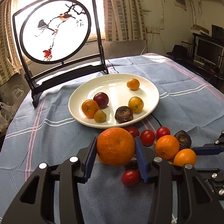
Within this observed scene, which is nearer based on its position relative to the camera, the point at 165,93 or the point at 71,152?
the point at 71,152

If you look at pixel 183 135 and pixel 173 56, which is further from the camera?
pixel 173 56

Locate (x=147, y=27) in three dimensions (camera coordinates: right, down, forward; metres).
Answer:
(0.401, -0.980, 0.873)

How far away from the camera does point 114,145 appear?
99mm

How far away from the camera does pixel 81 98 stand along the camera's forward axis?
1.053 feet

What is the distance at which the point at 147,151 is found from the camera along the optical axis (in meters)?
0.088

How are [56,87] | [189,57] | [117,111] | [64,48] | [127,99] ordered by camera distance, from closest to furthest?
[117,111] < [127,99] < [64,48] < [56,87] < [189,57]

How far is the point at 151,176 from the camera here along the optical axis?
0.062 m

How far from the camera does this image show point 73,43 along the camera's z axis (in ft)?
1.114

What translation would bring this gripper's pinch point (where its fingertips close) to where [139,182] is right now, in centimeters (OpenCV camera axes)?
(4.0, 8.0, 1.3)

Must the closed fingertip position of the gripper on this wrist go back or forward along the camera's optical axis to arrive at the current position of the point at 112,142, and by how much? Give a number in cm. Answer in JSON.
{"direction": "back", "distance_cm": 2.9}

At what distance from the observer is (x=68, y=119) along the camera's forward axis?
0.278m

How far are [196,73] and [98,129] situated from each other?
1108 millimetres

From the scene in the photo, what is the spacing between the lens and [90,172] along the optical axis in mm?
77

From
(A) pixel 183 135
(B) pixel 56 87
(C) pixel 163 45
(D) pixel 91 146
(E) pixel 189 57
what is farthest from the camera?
(C) pixel 163 45

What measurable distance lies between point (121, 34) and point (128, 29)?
4.04 inches

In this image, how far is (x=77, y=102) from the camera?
0.303 m

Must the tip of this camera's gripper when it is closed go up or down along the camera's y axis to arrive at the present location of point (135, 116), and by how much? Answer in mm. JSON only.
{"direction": "up", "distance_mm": 26}

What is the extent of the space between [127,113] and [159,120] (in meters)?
0.083

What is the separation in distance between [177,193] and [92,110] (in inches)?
9.61

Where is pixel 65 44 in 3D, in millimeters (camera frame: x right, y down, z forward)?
(-189, -268, 329)

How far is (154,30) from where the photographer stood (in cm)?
91.3

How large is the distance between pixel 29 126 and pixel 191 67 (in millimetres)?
1336

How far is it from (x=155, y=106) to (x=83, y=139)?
0.173 meters

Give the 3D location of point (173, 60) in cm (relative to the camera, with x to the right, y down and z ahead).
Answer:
(77.0, -65.7, 104.8)

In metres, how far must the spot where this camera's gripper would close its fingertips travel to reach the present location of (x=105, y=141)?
0.030

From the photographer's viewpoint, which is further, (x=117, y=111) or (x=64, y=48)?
(x=64, y=48)
